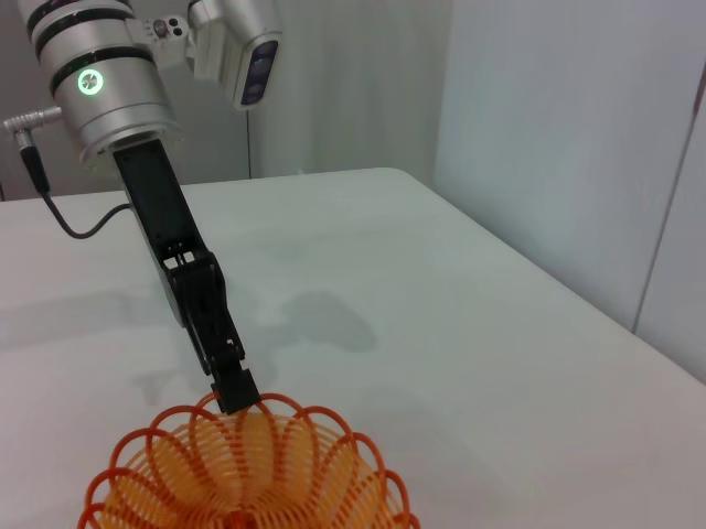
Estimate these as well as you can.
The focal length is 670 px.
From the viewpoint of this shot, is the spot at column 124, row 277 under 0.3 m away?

no

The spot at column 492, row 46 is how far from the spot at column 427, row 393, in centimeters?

~42.1 cm

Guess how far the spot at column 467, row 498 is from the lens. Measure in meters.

~0.389 m

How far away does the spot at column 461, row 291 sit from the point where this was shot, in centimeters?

~60.2 cm

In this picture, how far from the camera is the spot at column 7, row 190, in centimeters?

~167.9 cm

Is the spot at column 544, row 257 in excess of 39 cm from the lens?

yes

